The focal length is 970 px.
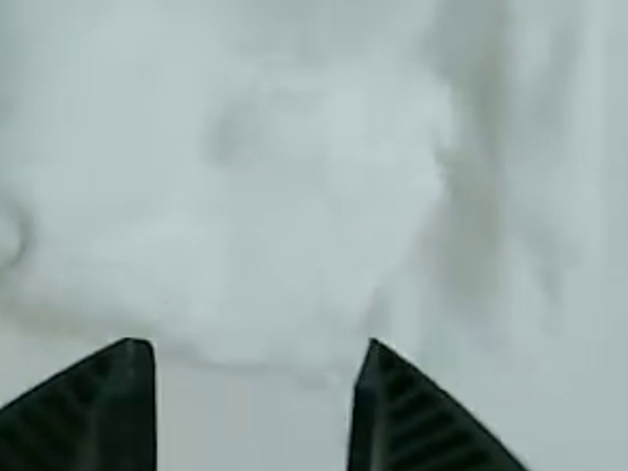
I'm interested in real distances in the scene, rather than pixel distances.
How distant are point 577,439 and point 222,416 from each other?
0.311ft

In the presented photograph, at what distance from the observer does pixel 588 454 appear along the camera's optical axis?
0.875ft

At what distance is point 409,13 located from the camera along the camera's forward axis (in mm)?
214

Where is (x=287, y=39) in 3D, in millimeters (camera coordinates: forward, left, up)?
(210, 6, 42)

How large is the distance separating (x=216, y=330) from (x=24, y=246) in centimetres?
4.8

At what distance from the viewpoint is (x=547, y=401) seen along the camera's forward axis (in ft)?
0.85

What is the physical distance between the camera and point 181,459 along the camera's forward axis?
24.4 cm

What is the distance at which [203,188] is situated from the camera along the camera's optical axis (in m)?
0.21

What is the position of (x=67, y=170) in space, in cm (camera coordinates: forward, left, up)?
(19.5, 5.0, 1.3)

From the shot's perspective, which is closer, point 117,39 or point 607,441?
point 117,39

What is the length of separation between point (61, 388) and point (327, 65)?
0.12 meters

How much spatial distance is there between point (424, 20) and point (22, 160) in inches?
3.60

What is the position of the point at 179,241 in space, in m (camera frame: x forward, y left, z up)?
(0.207, 0.029, -0.001)

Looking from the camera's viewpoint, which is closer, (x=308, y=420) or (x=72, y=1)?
(x=72, y=1)

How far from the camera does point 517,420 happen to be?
0.853 ft

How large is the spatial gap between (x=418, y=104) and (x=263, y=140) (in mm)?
36

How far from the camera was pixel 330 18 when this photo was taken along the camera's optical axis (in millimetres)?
211

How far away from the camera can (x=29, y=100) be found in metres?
0.19

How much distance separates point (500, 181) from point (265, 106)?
56mm

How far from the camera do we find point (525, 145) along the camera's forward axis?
223mm
